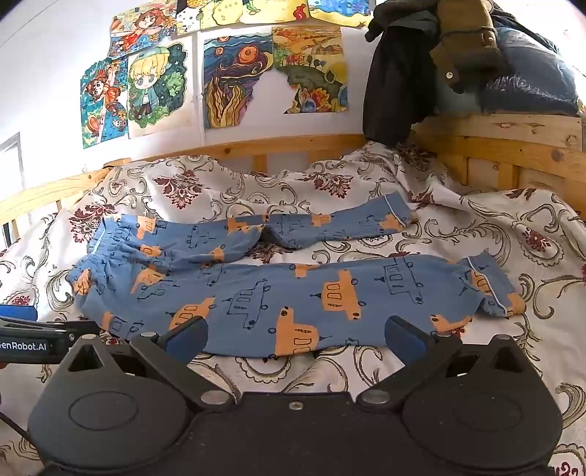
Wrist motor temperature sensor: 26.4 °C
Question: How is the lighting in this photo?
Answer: Bright and clear

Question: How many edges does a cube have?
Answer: 12 edges

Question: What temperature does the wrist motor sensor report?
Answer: The wrist motor sensor reports 26.4 °C.

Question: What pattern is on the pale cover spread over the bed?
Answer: Dark red flowers and curling vines

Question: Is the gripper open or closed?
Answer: The gripper is open, with a gap between its two fingers.

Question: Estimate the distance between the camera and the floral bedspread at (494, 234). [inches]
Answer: about 12.8 inches

